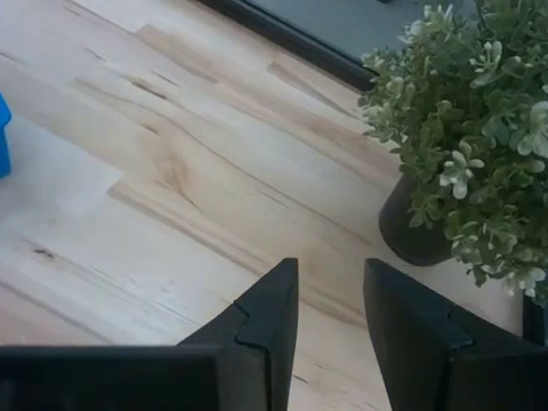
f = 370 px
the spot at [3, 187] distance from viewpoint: 24 cm
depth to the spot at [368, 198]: 32 cm
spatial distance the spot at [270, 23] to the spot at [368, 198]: 22 cm
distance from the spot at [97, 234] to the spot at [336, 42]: 31 cm
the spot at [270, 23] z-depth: 39 cm
